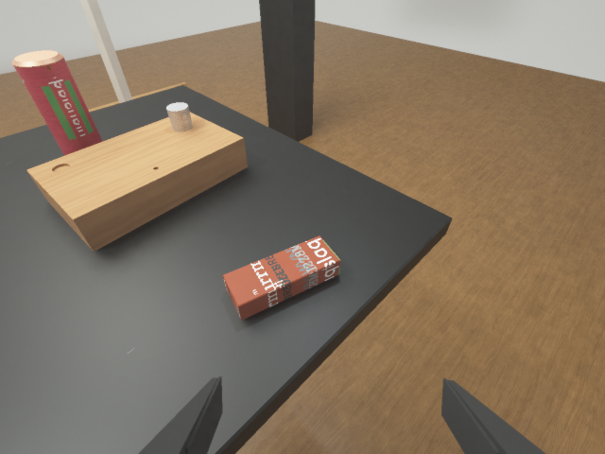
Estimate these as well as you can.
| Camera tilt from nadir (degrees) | 47° |
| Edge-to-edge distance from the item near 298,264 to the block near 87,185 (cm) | 14.2 centimetres |
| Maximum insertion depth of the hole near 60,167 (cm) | 0.3 centimetres |
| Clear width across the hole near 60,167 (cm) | 1.8 centimetres |
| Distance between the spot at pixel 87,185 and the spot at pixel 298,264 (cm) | 24.5 centimetres |
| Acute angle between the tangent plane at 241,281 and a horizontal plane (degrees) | 0° |
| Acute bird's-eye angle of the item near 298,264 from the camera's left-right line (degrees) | 30° |
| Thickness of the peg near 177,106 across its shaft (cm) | 2.8 centimetres |
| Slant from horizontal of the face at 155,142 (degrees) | 0° |
